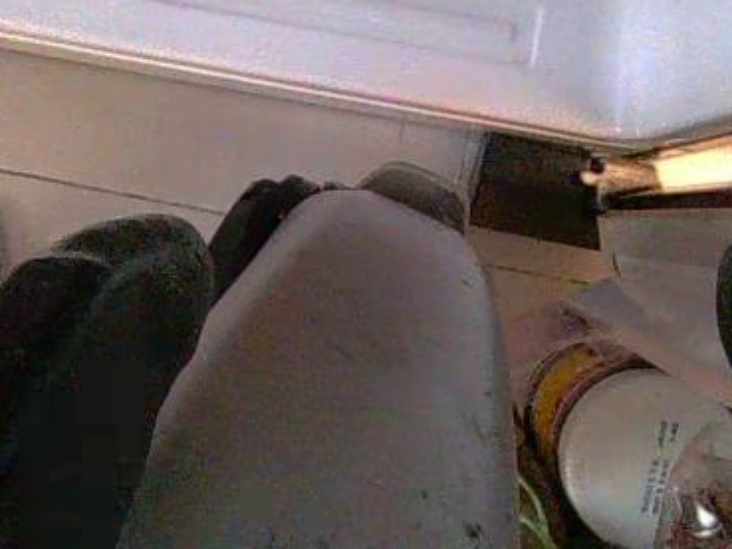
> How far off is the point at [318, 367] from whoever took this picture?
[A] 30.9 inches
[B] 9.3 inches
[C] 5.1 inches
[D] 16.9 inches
C
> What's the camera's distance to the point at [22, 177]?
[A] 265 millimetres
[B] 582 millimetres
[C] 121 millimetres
B
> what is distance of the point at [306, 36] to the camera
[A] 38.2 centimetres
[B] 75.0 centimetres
A
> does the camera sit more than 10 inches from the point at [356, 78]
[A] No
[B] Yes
B
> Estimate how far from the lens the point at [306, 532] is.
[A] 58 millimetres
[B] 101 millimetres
B
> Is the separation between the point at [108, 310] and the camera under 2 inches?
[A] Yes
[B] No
B
